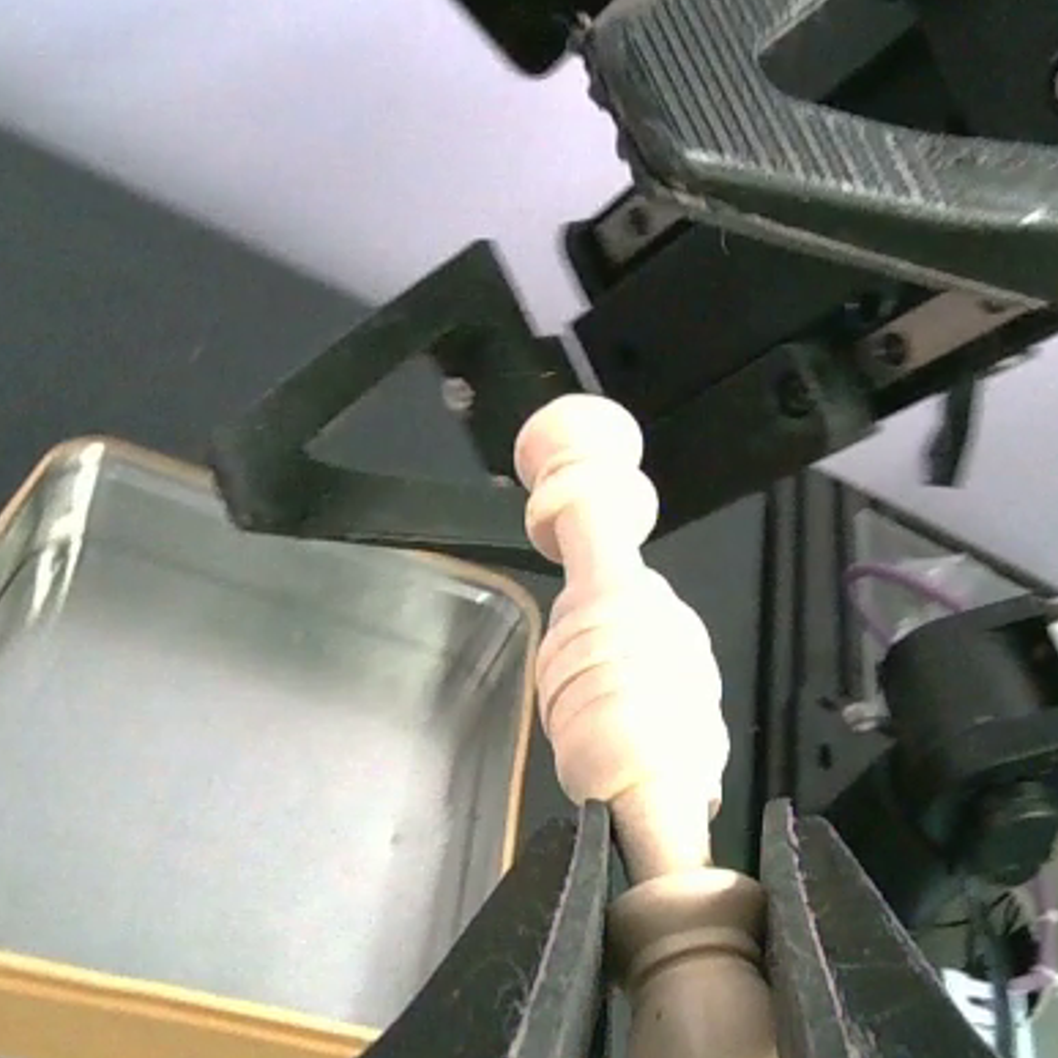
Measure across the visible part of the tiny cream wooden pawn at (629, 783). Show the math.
Real size ≈ 1.4 cm
Edge pixels: (571, 795), (724, 764)
Size in pixels = √((724 − 571)² + (795 − 764)²) = 156 px
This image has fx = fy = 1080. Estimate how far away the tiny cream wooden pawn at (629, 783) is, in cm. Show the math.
Distance from the camera = focal length × real size / size in pixels = 1080 × 1.4 / 156 = 9.7 cm
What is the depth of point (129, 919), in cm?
32.1
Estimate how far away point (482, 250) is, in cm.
20.2
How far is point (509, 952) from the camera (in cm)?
6.7
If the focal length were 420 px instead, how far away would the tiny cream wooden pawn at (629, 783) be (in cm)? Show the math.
Distance from the camera = focal length × real size / size in pixels = 420 × 1.4 / 156 = 3.8 cm
